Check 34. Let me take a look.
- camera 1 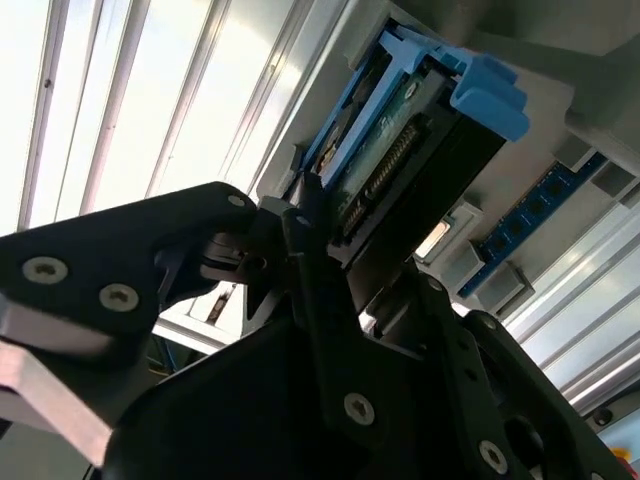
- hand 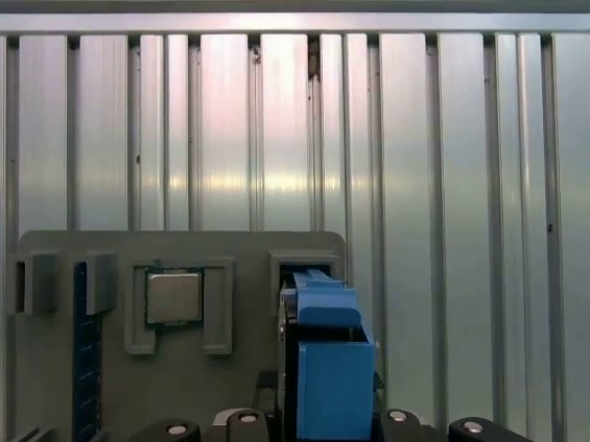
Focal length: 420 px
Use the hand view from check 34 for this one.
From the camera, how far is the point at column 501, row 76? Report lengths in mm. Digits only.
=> 285
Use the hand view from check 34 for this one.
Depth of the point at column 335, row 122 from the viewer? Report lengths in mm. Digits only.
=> 279
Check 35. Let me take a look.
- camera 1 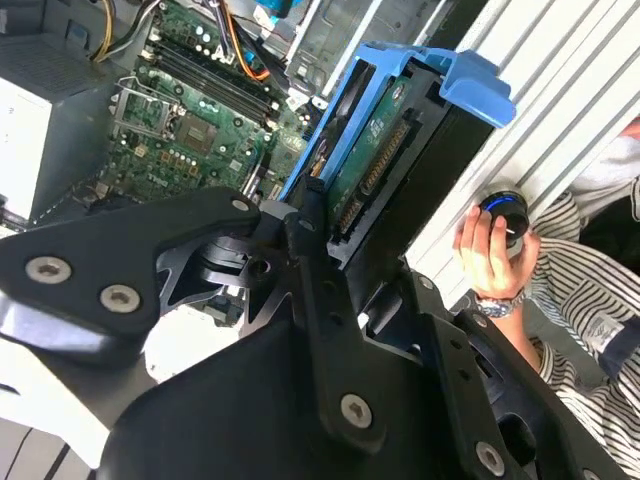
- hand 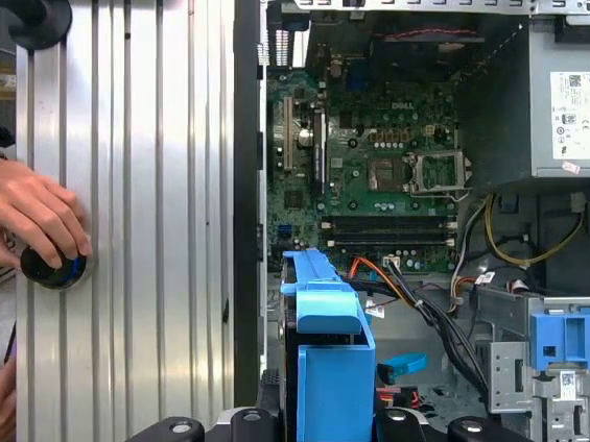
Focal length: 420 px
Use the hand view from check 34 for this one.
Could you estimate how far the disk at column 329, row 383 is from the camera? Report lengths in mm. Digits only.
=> 112
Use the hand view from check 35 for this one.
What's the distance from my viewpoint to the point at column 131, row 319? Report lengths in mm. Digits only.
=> 504
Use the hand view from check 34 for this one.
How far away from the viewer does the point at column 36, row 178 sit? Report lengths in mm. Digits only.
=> 269
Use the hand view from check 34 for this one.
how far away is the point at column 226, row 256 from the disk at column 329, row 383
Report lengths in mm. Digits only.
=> 159
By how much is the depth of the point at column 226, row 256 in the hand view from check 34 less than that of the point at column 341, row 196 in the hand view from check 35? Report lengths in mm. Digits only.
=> 238
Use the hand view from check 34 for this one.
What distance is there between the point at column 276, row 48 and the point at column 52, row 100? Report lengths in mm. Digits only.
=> 153
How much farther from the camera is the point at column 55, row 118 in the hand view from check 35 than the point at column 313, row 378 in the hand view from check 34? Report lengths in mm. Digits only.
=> 399
